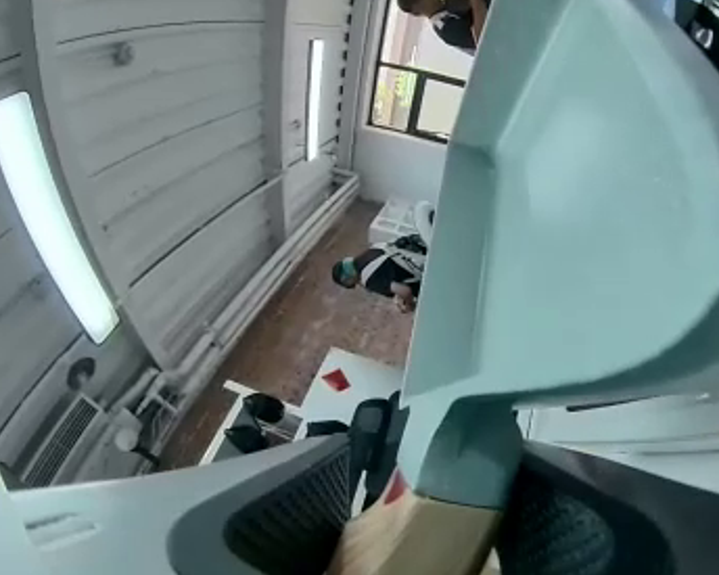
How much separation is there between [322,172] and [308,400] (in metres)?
3.513

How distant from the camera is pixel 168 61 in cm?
165.2

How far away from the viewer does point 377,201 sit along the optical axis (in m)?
4.913

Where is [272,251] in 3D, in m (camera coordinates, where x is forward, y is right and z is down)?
(3.863, -1.052, -0.425)

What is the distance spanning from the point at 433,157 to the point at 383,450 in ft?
12.960

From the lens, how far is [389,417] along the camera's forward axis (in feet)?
4.788

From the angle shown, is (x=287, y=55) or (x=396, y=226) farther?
(x=396, y=226)

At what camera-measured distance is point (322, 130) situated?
4.043 metres

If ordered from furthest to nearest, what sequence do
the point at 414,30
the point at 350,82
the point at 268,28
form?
1. the point at 350,82
2. the point at 414,30
3. the point at 268,28

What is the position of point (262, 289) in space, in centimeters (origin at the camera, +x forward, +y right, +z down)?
(307.4, -93.5, 1.9)

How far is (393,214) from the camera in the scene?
14.151 feet

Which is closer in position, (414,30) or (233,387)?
(233,387)

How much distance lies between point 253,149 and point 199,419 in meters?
2.380

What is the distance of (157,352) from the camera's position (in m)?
2.181

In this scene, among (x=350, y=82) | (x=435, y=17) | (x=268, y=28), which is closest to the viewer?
(x=435, y=17)

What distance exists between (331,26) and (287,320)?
3.365 meters

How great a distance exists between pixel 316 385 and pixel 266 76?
2.571 m

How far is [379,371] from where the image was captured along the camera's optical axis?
6.868 feet

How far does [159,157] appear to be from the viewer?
6.330 ft

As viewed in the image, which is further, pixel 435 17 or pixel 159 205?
pixel 159 205

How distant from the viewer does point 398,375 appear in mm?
2074

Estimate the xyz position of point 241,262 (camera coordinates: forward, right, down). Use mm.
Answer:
(3299, -1229, -257)

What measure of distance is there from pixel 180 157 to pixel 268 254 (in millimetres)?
1790
